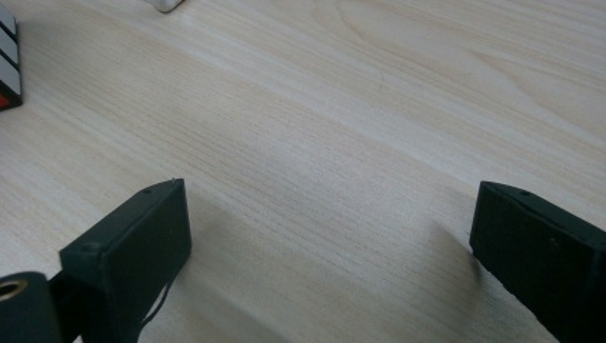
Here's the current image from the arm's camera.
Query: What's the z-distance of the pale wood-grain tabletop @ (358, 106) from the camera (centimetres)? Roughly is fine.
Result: 13
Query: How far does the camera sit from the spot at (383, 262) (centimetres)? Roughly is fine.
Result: 10
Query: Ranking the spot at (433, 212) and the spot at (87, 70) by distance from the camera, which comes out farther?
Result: spot at (87, 70)
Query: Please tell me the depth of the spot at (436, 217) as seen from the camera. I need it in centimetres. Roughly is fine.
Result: 11
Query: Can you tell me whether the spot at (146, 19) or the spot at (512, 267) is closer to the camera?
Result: spot at (512, 267)
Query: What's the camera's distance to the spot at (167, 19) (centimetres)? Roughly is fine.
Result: 15
